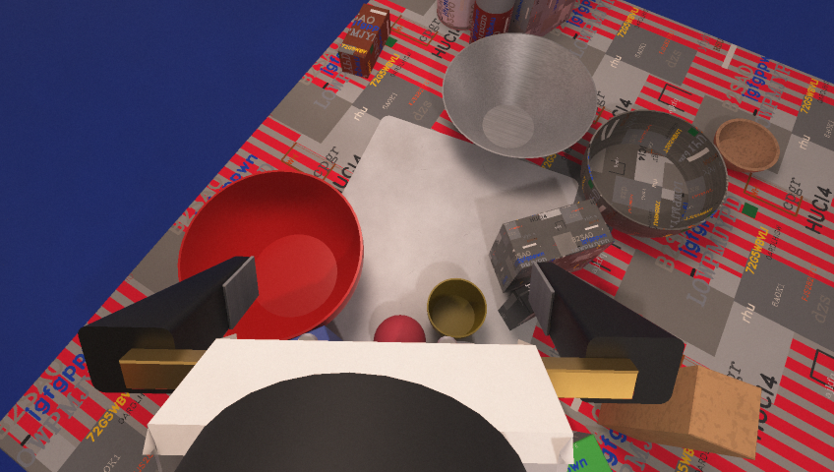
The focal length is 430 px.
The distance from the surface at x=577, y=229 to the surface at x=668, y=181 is 18.5 cm.
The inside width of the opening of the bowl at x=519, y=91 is 16.2 cm.
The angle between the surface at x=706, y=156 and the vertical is 6°.
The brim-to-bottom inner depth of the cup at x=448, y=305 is 4.4 cm.
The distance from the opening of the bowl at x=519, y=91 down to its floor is 6.1 cm.
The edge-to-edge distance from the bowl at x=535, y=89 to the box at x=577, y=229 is 6.3 cm.
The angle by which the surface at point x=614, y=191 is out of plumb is 90°.
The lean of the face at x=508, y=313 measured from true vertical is 0°.
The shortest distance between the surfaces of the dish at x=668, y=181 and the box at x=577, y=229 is 2.9 cm.
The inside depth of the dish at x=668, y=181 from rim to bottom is 4.6 cm.
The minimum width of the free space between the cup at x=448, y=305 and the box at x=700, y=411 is 13.1 cm.
